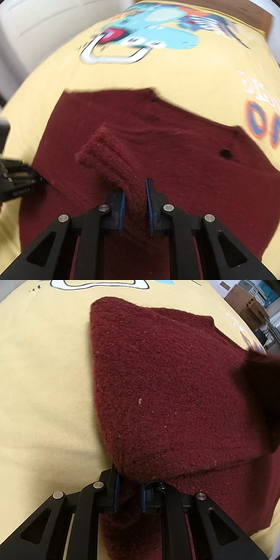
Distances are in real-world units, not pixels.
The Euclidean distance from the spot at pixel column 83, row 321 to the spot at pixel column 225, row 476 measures 23.4 cm.
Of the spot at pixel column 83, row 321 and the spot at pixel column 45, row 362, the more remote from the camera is the spot at pixel column 83, row 321.
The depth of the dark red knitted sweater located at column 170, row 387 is 10.6 cm.
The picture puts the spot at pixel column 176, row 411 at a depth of 10.3 cm.
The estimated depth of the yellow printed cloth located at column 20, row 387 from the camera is 8.0 cm.
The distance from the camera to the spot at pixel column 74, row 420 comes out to 9.0 cm.
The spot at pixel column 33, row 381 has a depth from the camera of 8.5 cm.
